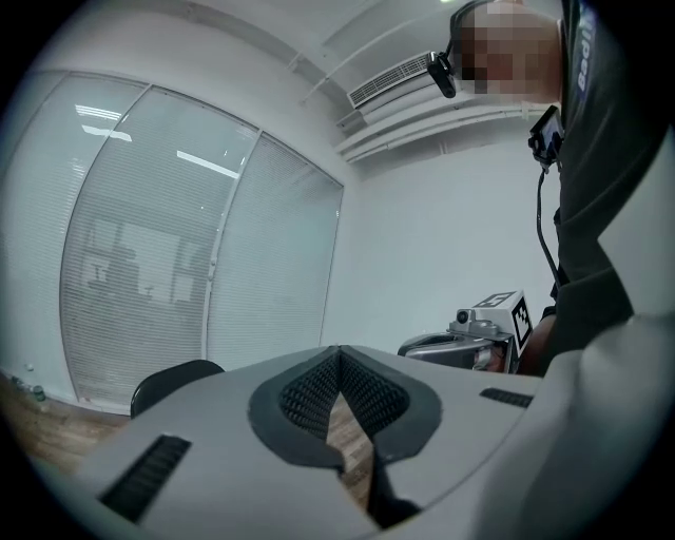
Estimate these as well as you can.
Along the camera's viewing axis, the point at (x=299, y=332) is 1.465m out.
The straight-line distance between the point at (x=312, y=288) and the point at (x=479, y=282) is 1.496m.
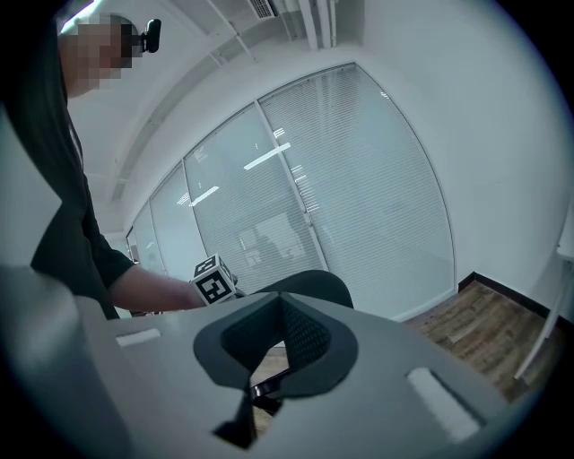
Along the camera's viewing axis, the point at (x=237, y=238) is 1.255m out.
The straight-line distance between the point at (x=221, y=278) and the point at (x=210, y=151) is 1.620m.
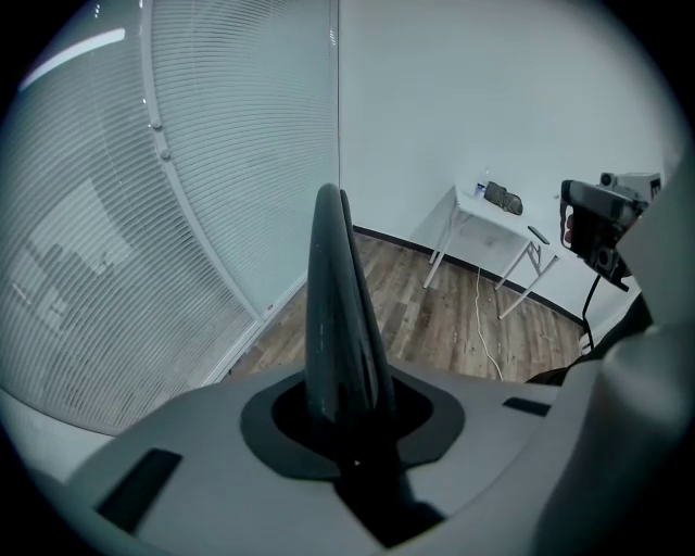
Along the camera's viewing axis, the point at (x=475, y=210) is 0.751m out.
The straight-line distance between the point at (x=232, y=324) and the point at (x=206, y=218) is 0.620m.
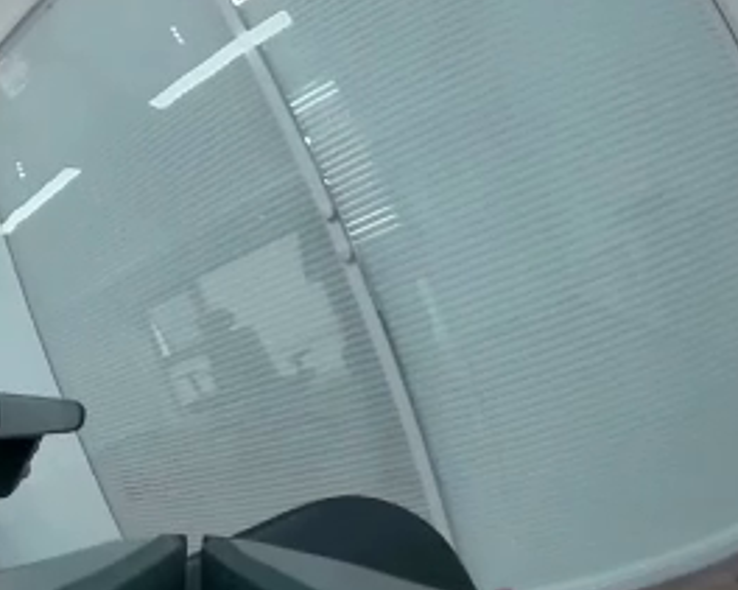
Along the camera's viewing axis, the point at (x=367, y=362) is 1.083m out.
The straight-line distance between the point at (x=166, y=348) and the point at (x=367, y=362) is 0.610m.
